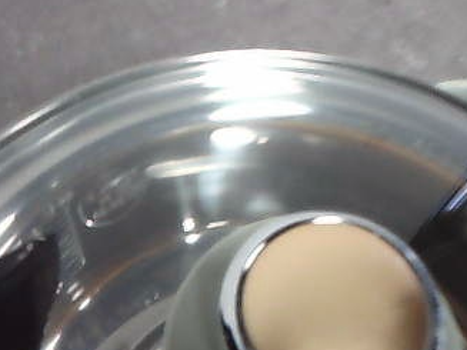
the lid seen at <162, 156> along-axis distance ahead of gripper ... 95 mm
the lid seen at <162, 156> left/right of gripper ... left
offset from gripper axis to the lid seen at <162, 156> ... left by 41 mm, down by 20 mm
